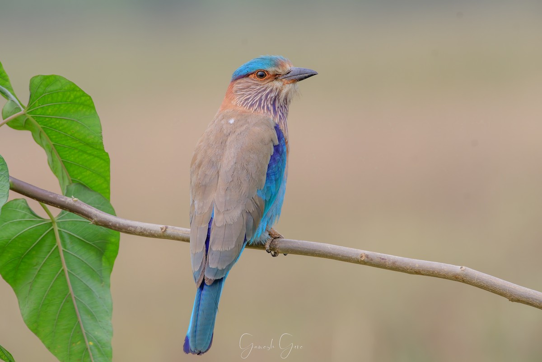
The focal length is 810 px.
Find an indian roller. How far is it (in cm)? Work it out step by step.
Pixel: (237, 181)
Opposite edges: (192, 353), (272, 55)
Apparent size = sqrt((272 - 192)^2 + (353 - 55)^2) = 309 px
Real size: about 29.0 cm
Depth = focal length * real size / apparent size = 810 * 29.0 / 309 = 76.0 cm
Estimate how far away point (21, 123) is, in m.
0.714
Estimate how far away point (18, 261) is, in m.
0.705
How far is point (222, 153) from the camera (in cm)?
77.2
